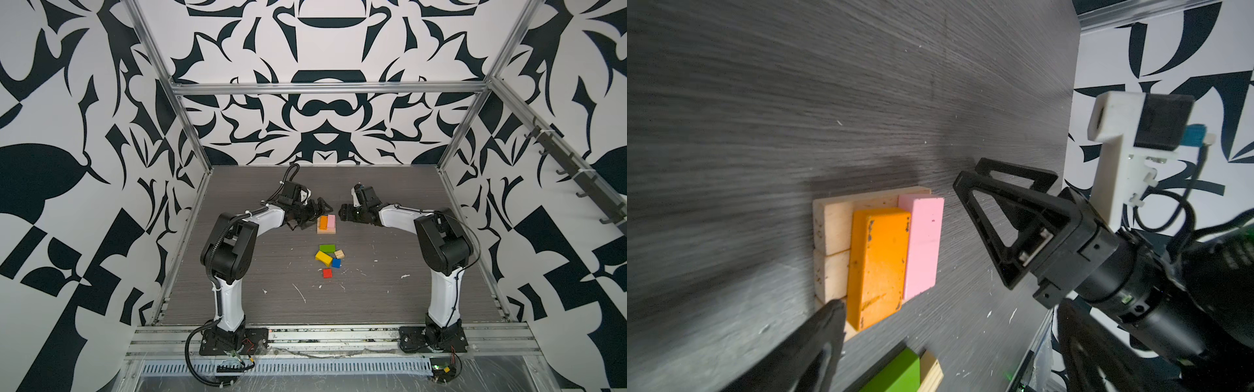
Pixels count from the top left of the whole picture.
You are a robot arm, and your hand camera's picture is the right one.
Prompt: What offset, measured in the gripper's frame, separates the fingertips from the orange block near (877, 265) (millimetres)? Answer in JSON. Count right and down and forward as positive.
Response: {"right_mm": -36, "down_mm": -1, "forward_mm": 26}

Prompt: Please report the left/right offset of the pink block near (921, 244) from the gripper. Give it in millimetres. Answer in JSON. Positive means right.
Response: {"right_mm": -15}

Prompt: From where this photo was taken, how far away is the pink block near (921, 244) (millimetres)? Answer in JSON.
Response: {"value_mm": 141}

